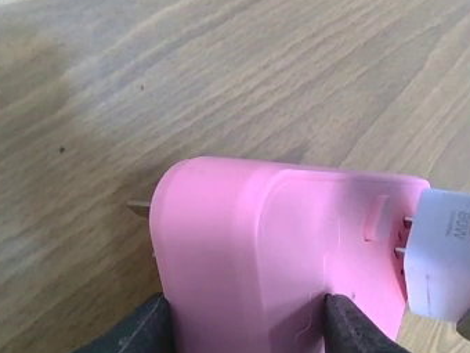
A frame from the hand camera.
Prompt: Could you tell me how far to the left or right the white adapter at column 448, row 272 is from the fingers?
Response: Right 6.3 centimetres

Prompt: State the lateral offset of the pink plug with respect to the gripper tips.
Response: Right 0.2 centimetres

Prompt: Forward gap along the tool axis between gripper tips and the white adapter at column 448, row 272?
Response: 2.1 centimetres

